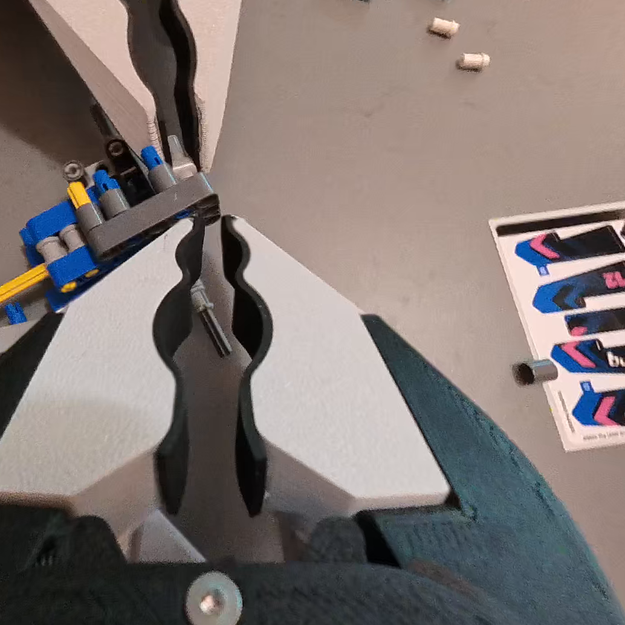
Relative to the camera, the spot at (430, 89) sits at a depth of 203 mm.
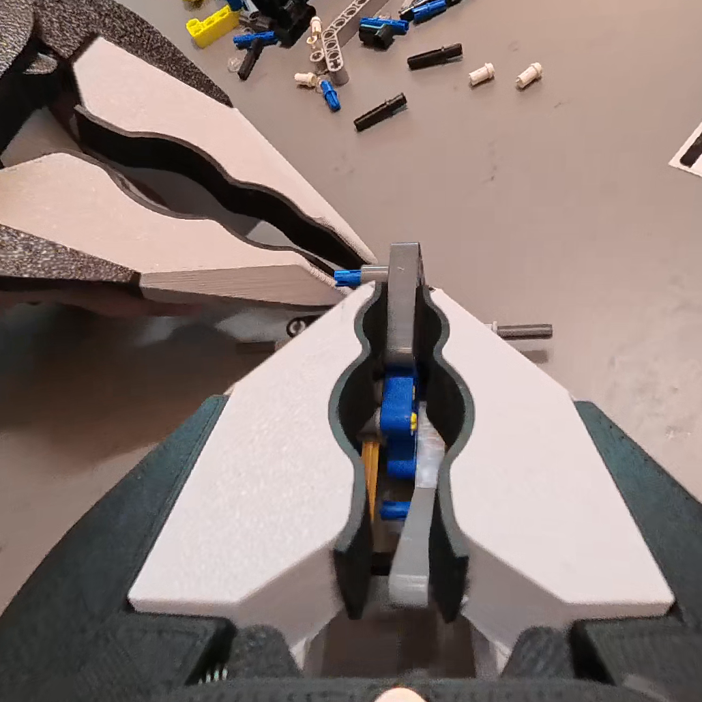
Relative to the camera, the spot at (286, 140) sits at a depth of 249 mm.
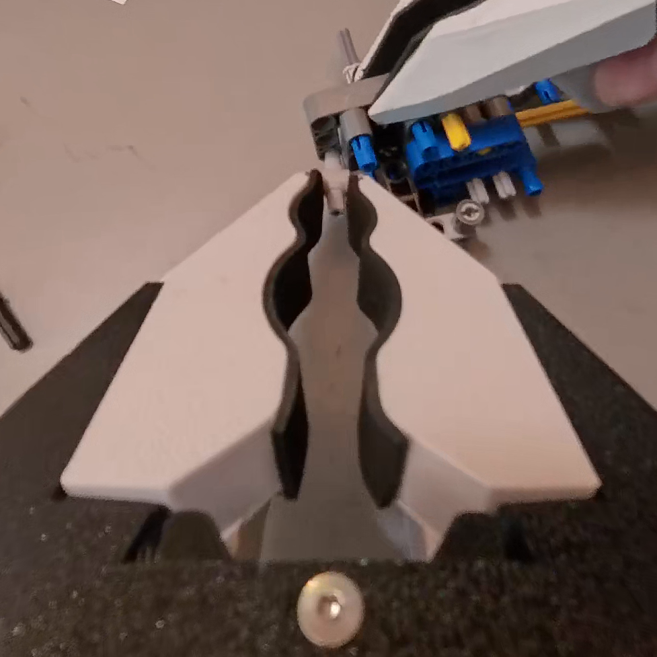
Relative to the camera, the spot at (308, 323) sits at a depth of 160 mm.
